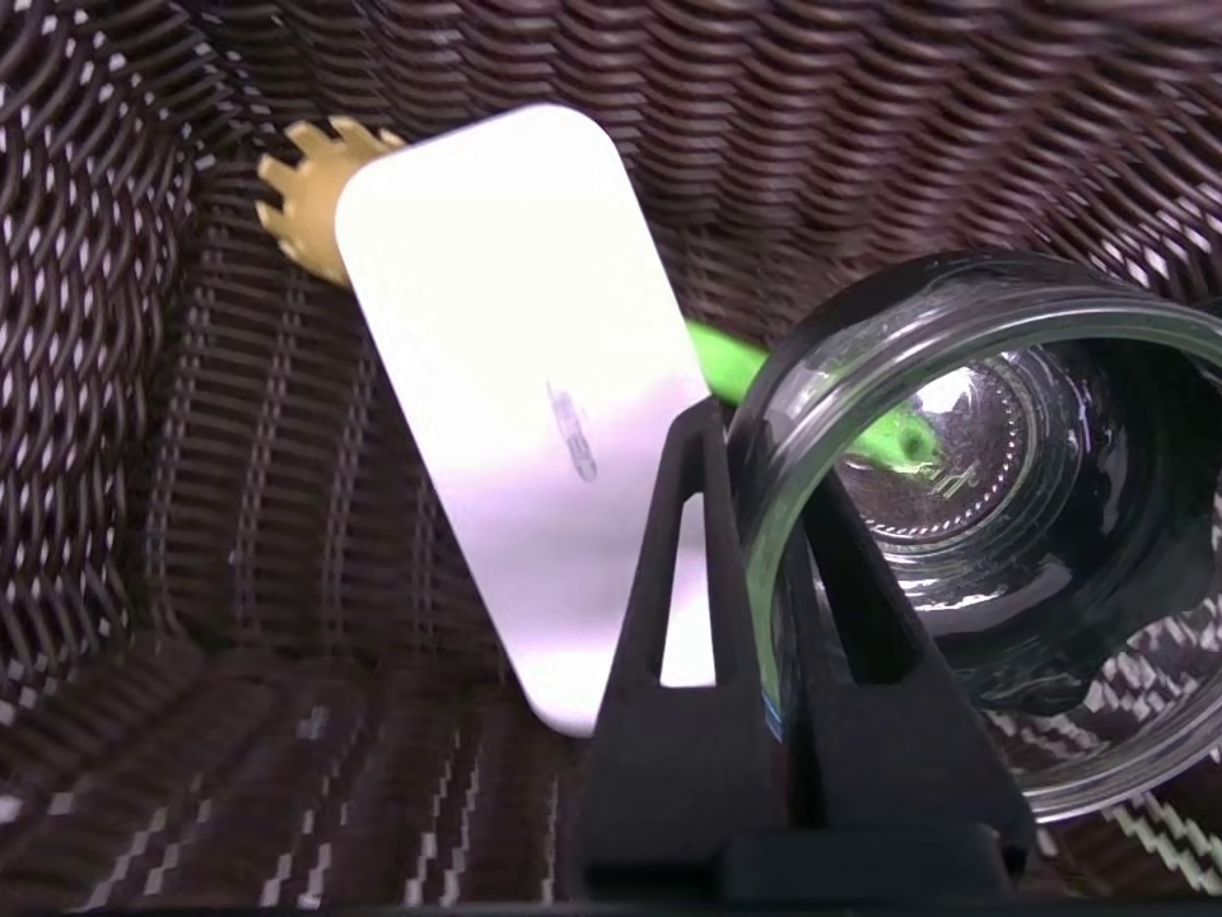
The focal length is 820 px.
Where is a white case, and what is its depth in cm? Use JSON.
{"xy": [513, 395], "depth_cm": 16.9}
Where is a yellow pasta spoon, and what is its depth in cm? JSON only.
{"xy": [303, 199], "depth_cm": 18.9}
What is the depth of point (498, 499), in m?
0.168
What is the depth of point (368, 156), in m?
0.192
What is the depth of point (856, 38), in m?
0.160
